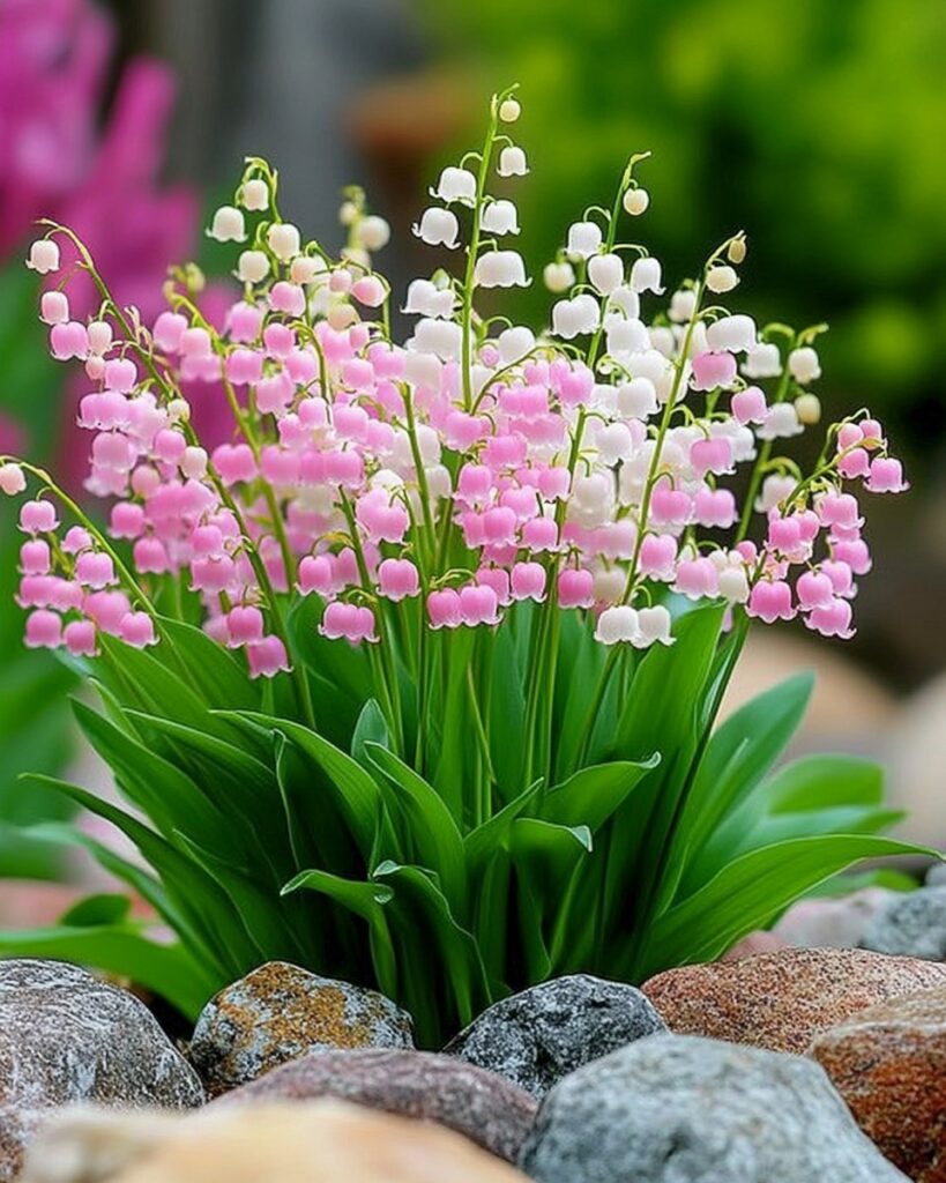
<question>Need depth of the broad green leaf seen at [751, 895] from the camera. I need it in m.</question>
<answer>0.998 m.</answer>
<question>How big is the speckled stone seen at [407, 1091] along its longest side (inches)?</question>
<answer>3.1 in.</answer>
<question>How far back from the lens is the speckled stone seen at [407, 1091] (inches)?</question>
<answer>31.6 in.</answer>
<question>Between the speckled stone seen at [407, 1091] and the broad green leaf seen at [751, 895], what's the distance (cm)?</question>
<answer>22.0 cm.</answer>
